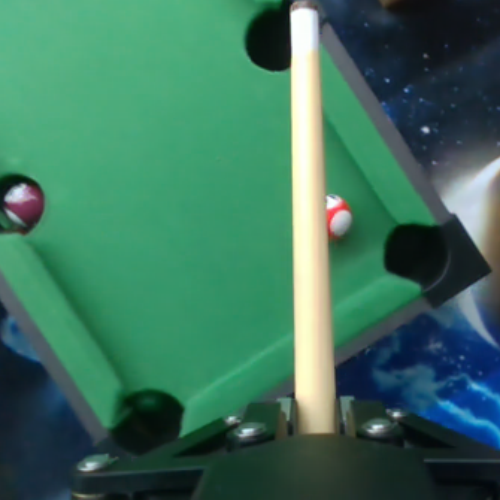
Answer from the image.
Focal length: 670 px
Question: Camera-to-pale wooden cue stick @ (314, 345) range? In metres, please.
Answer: 0.168 meters

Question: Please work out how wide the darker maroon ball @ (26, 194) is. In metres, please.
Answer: 0.023 meters

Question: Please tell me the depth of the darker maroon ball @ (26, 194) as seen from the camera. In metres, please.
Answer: 0.378 meters

